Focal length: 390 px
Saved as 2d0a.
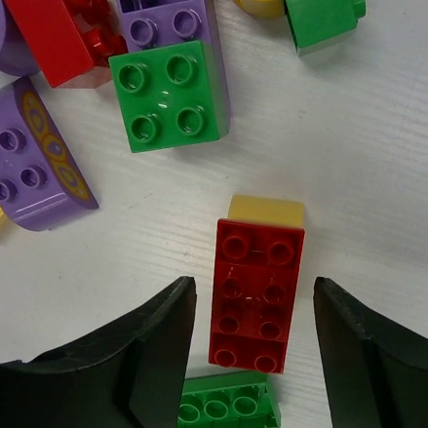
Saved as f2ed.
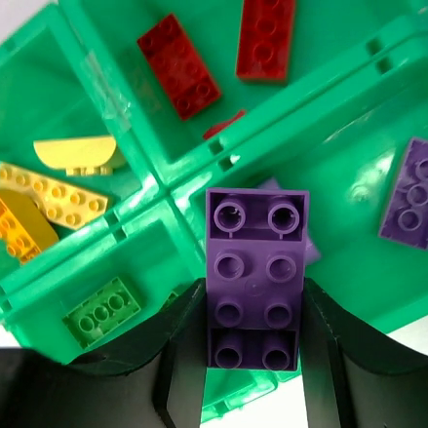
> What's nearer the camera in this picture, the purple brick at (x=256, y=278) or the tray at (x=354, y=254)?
purple brick
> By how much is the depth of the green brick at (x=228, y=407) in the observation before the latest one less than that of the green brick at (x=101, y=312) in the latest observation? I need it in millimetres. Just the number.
91
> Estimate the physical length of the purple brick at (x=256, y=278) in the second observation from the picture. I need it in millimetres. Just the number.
61
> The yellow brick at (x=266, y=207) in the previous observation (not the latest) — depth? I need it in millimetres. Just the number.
162
